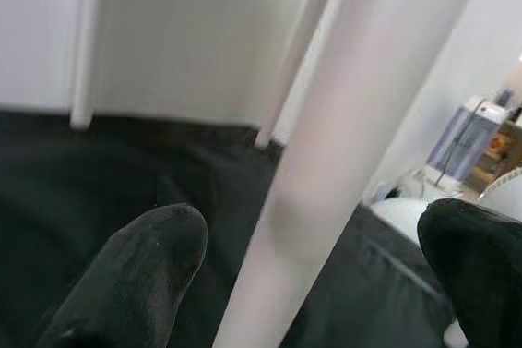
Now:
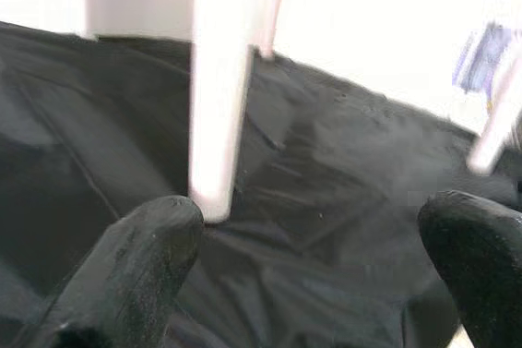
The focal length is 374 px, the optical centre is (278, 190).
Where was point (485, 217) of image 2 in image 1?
on the gripper
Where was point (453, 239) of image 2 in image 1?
on the gripper
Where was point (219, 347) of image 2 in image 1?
out of view
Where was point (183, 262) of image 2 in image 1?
on the gripper
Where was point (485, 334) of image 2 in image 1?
on the gripper
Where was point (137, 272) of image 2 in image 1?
on the gripper
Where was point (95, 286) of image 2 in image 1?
on the gripper
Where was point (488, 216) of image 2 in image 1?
on the gripper
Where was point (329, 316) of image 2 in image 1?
out of view
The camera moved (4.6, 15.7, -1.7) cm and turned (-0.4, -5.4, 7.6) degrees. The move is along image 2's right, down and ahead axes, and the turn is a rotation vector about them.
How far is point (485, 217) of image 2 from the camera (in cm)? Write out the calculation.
In image 1: it moves with the camera, so can't triangulate
Estimated depth: about 7.4 cm
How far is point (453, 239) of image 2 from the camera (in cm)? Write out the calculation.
In image 1: it moves with the camera, so can't triangulate
Estimated depth: about 8.4 cm
